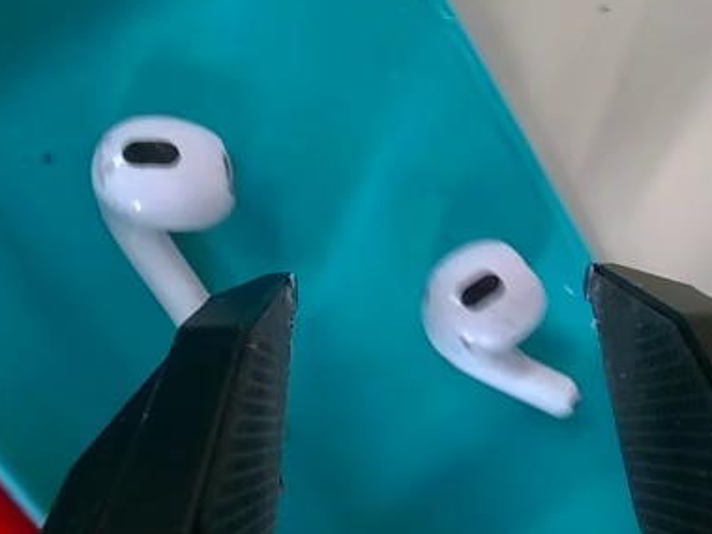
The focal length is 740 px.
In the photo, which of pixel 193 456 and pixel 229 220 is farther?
pixel 229 220

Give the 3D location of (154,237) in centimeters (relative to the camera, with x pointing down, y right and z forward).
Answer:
(-0.5, -3.0, 11.2)

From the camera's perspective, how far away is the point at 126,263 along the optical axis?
0.118 m

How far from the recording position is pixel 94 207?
0.116 meters

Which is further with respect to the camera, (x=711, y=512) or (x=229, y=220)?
(x=229, y=220)

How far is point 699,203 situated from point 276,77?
76mm

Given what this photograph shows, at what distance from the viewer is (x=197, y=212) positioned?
107mm

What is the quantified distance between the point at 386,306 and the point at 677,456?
5.6cm

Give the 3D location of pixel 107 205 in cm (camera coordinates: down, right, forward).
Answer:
(-0.9, -3.5, 10.7)

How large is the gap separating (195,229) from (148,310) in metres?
0.018

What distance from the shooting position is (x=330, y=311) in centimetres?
12.1

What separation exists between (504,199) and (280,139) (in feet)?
0.121

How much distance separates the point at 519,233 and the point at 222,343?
2.38 inches

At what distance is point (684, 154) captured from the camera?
124 mm

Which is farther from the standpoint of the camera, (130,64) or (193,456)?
(130,64)

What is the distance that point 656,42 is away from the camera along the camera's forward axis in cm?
11.9

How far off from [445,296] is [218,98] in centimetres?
4.6

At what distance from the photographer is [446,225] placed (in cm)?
11.9

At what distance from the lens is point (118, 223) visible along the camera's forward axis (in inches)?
4.29

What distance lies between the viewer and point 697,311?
0.075 m

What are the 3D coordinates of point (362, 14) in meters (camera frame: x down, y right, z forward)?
(-0.038, 0.001, 0.110)
